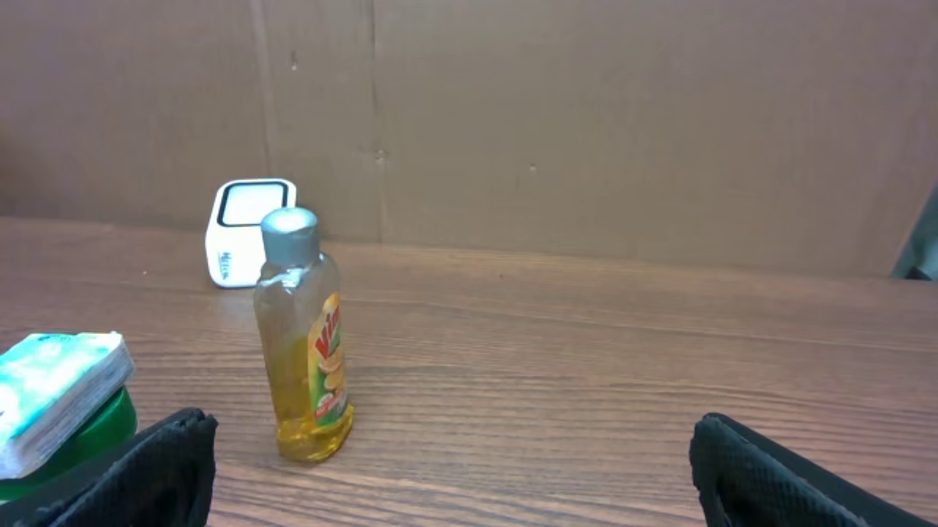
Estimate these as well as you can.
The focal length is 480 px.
- if the fingers only open to 29 millimeters, is the yellow bottle too wide for them? Reply YES or NO.
- YES
- In the picture, does the path from the white barcode scanner to the yellow bottle go down or up?
- down
- Suppose the white barcode scanner doesn't move. Would the yellow bottle have to travel farther from the camera or closer to the camera to reach it?
- farther
- In this wrist photo, which way must the yellow bottle be shifted sideways to sit at the horizontal centre?
- right
